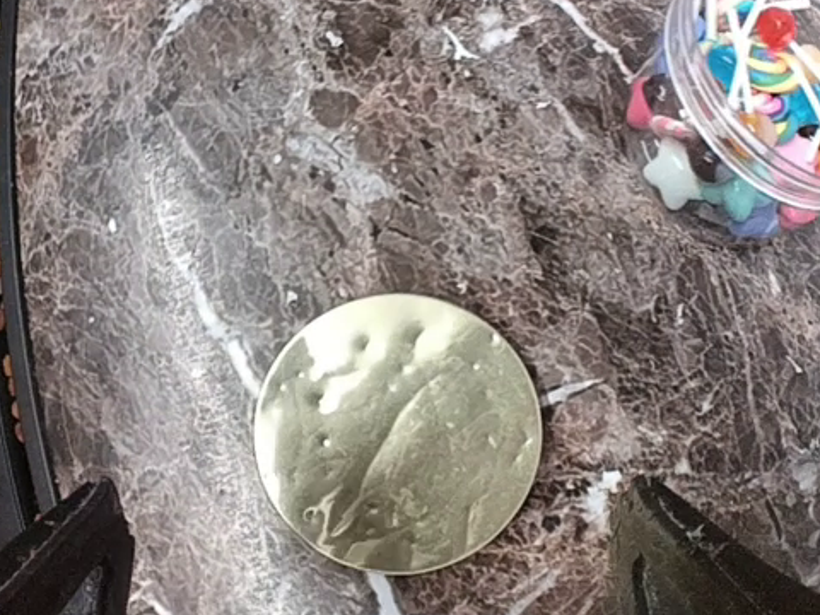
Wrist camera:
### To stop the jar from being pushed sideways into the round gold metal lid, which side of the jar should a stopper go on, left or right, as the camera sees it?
left

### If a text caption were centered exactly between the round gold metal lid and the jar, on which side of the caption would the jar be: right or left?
right

